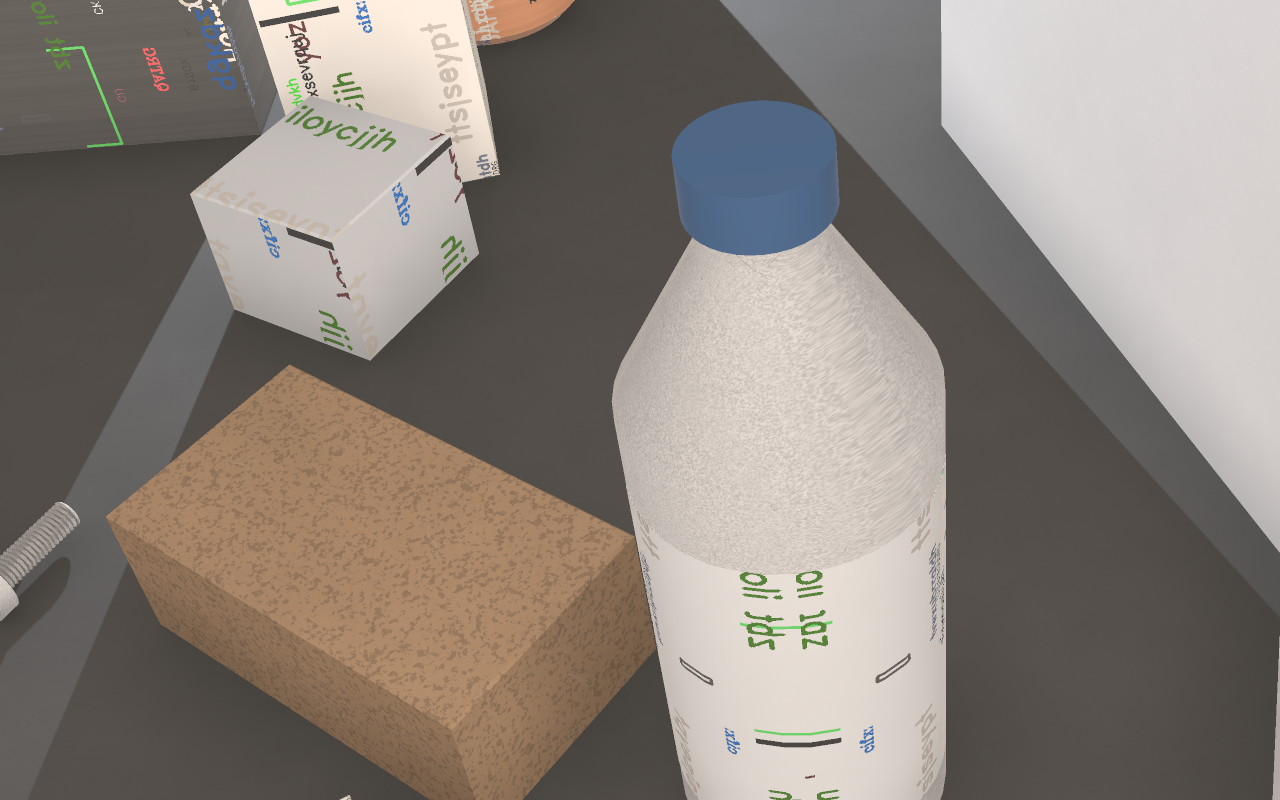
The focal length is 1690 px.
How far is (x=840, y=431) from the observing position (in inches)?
12.61

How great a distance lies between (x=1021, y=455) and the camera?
511mm

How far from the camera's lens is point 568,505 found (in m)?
0.451

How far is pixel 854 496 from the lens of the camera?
12.77 inches

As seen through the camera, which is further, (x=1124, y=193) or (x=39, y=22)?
(x=39, y=22)

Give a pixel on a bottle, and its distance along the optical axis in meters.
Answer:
(787, 483), 0.321 meters

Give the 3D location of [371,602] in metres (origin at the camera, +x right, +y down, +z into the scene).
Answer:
(-0.069, 0.052, 0.435)

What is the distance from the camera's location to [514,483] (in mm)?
460

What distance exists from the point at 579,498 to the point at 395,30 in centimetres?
19.3

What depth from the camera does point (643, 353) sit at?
1.105ft

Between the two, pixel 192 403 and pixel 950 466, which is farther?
pixel 192 403

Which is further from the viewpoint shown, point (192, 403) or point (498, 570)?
point (192, 403)

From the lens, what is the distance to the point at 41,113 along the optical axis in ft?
2.259

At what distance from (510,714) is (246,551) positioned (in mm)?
88

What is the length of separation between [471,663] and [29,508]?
0.207 meters

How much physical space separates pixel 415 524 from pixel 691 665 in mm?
110

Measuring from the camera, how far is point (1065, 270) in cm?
56.2

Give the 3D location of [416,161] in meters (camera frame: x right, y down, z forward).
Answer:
(-0.075, -0.081, 0.569)
